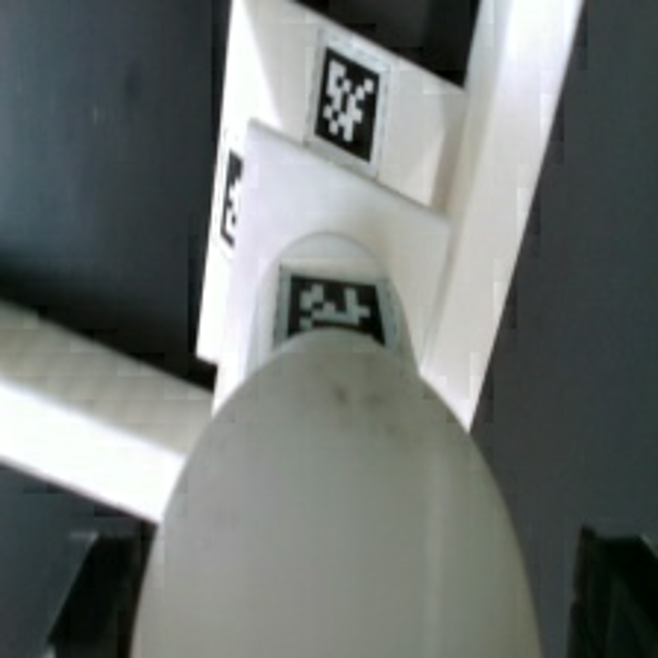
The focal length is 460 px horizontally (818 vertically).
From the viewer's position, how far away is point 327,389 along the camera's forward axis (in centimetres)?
6.6

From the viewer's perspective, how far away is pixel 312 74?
16.3 cm

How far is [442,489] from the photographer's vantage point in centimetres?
6.3

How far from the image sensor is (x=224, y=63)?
173mm

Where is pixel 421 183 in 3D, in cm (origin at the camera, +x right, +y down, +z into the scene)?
(3.2, -2.9, 17.1)

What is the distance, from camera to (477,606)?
0.198 ft

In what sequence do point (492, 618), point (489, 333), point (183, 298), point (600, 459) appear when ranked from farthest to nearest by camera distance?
point (600, 459)
point (183, 298)
point (489, 333)
point (492, 618)

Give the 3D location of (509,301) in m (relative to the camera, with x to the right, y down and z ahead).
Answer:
(0.075, -0.005, 0.199)

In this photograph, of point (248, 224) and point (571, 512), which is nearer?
point (248, 224)

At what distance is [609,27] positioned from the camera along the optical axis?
0.175 meters

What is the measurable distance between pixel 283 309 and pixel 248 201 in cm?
3.1

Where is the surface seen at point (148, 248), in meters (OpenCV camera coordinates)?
(-0.075, -0.017, 0.188)

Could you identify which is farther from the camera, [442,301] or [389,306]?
[442,301]

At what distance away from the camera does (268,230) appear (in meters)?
0.125

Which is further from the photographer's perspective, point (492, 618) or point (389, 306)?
point (389, 306)

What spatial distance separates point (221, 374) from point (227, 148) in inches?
2.34

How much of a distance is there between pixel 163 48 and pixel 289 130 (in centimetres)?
5.2

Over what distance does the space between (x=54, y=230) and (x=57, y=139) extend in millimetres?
21

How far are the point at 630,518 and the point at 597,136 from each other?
113 millimetres

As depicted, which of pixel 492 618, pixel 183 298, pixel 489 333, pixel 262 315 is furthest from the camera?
pixel 183 298

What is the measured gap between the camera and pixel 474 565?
0.203 ft

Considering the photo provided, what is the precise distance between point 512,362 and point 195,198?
0.141 m

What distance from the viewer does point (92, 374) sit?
7.37 inches
